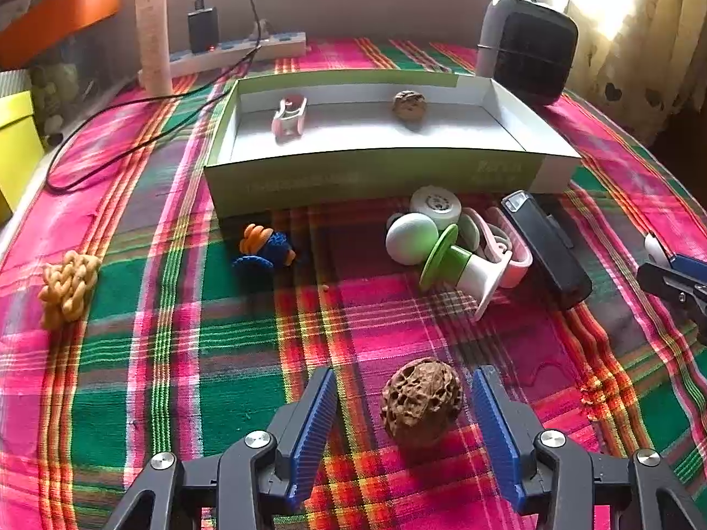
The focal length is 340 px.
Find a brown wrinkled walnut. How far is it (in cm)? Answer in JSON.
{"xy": [421, 403], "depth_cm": 10.0}
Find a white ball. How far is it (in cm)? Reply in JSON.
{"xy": [411, 244], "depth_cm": 15.3}
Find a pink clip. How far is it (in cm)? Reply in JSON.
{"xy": [290, 117], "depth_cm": 21.6}
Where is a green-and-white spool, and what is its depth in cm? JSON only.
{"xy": [459, 267], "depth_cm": 14.1}
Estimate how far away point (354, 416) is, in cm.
12.0
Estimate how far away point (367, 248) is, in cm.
17.0
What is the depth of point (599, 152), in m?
0.306
